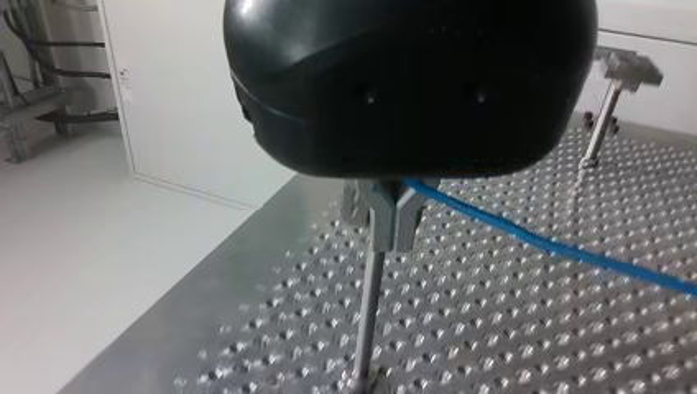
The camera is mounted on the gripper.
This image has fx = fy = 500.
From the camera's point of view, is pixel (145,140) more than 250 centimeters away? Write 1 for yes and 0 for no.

0

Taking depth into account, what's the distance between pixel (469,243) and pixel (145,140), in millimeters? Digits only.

1449

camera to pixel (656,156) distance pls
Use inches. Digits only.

21.9

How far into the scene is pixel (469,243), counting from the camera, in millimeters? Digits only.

385

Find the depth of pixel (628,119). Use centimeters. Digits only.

104.3

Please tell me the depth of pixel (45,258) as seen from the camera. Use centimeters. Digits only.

134.9

